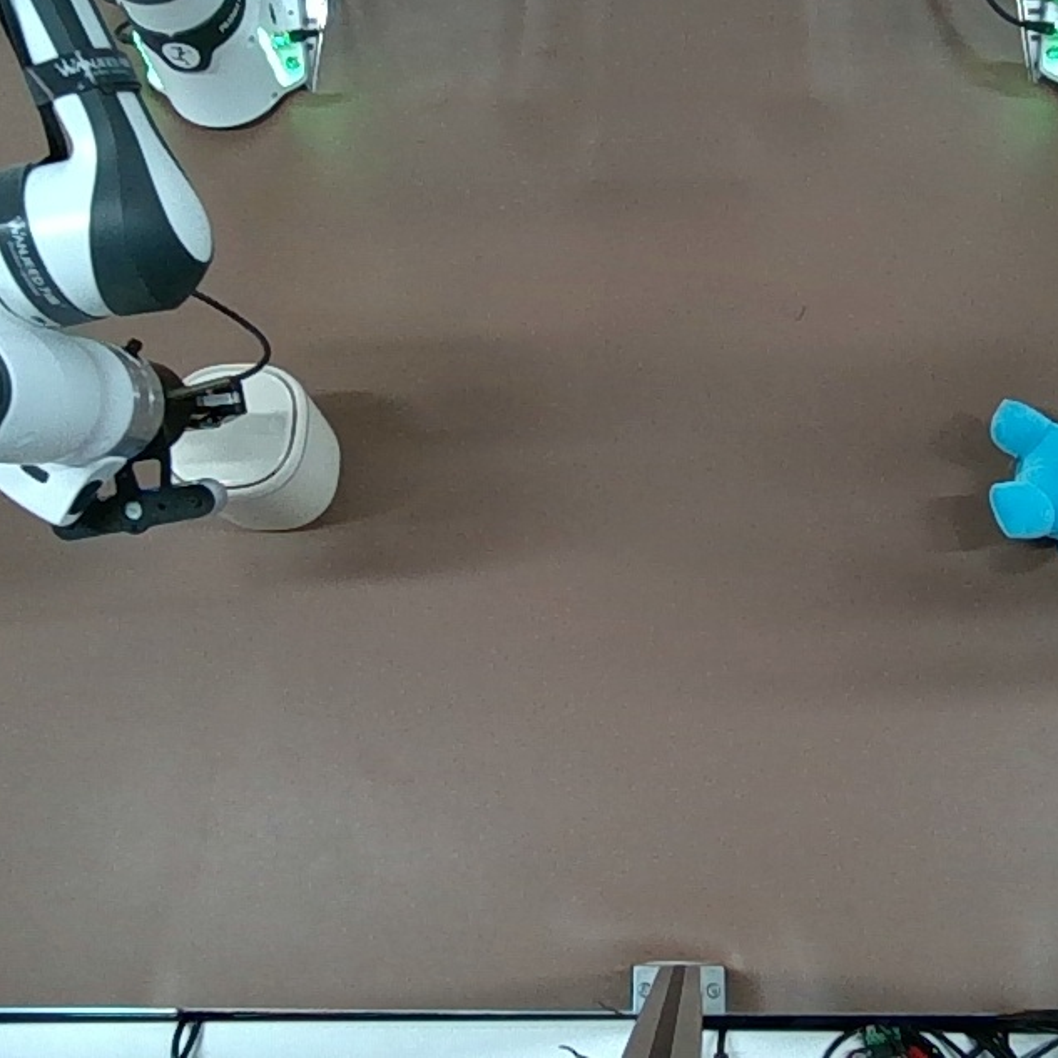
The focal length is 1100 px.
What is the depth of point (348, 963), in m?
0.978
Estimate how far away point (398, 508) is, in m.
1.126
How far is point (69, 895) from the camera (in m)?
1.000
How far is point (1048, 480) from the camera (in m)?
1.035
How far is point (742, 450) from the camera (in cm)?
114.1
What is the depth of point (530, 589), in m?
1.093
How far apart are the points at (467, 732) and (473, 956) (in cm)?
19.5
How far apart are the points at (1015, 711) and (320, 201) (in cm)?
92.5
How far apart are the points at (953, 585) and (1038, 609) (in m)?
0.085
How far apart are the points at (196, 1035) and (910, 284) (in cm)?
100.0
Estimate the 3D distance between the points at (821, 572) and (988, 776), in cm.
24.3
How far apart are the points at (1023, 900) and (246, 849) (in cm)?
70.6
